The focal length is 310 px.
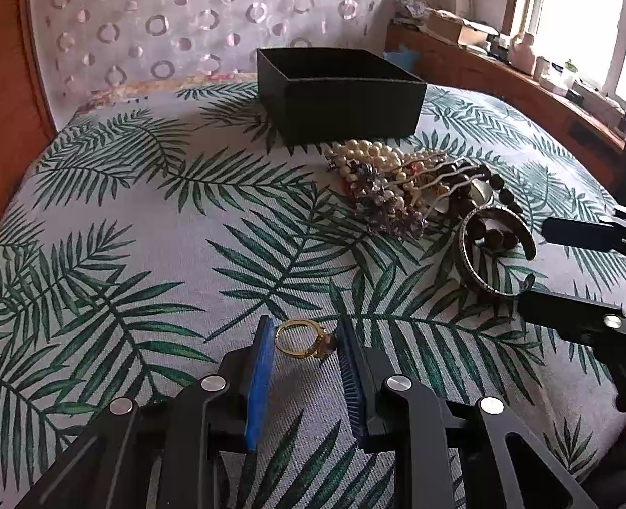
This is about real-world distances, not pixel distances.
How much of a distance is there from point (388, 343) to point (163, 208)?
15.7cm

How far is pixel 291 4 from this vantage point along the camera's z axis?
1.505 metres

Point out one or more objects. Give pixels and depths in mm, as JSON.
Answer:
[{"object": "leaf-print bench", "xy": [147, 258], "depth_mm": 155}]

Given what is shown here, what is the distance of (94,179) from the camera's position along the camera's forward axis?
200 millimetres

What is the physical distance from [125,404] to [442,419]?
3.12 inches

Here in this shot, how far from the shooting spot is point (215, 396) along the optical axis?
71 millimetres

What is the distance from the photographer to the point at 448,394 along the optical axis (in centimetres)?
11.9

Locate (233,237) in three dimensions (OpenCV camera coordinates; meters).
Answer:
(-0.045, -0.009, 0.170)

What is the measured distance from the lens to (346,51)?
11.68 inches

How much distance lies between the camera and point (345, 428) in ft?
0.358

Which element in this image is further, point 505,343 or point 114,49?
point 114,49

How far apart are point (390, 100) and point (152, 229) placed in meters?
0.207

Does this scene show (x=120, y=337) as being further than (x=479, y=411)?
Yes

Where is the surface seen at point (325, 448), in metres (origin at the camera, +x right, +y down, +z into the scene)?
(0.005, 0.075, 0.103)

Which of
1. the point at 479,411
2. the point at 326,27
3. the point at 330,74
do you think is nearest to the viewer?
the point at 479,411

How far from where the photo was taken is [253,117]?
0.274 meters

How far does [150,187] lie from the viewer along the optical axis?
196 millimetres

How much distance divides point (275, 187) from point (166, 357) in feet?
0.419
